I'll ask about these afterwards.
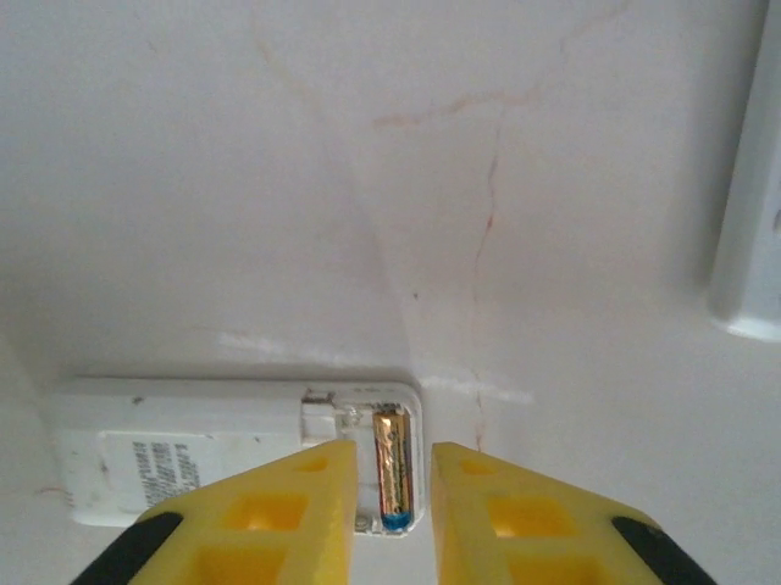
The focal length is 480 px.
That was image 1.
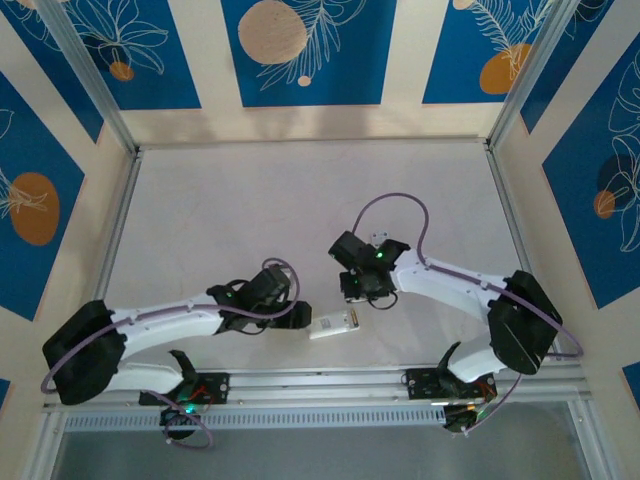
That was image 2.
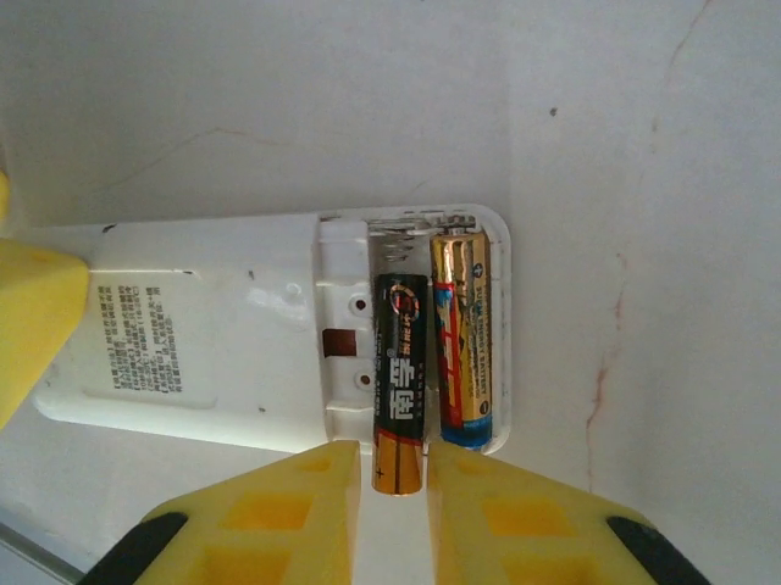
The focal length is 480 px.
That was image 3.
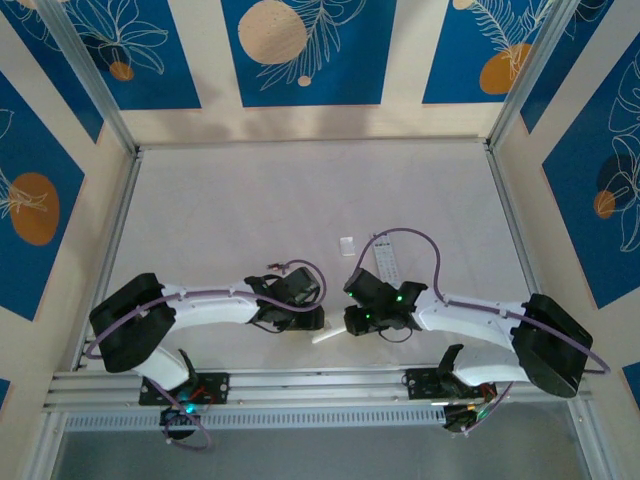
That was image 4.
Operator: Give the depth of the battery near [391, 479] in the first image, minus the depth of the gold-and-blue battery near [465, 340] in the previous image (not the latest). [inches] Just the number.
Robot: 2.4
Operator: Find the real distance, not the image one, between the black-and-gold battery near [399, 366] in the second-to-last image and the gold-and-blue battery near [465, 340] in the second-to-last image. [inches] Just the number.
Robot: 0.5
